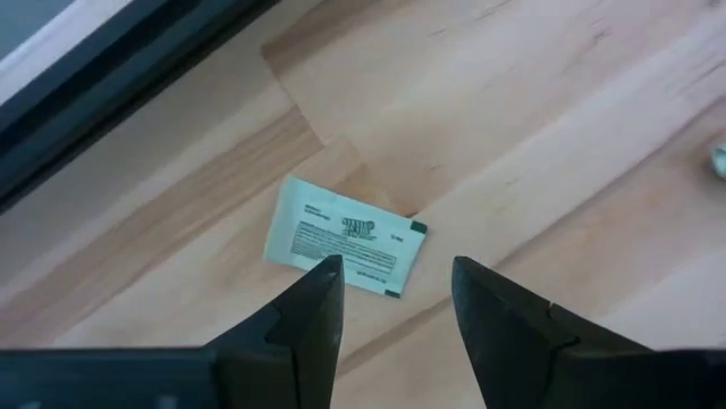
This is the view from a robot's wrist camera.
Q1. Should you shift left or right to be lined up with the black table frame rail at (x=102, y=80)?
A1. Left

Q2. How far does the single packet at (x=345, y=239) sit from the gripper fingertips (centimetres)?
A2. 4.7 cm

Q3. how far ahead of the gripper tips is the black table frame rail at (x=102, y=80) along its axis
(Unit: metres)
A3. 0.034 m

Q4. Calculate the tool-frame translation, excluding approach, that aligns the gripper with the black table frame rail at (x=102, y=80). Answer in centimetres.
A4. 10.0 cm to the left, then 5.4 cm up

